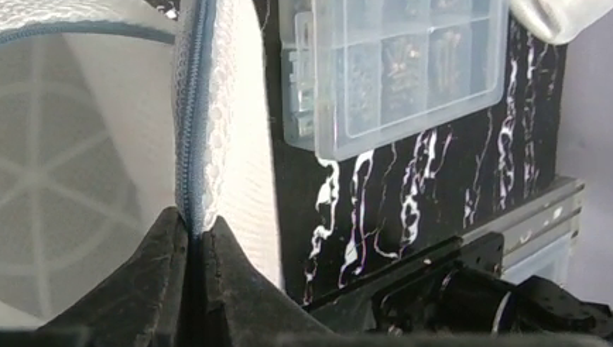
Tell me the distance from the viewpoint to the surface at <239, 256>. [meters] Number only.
0.110
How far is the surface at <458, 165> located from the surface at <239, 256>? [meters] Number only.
0.476
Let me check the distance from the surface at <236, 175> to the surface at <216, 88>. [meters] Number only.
0.022
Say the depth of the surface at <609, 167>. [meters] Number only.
0.745
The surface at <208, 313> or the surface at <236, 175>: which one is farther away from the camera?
surface at <236, 175>
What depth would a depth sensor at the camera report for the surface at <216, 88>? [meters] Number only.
0.138
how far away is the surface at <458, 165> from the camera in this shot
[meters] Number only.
0.564
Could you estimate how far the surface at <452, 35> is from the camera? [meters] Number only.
0.433
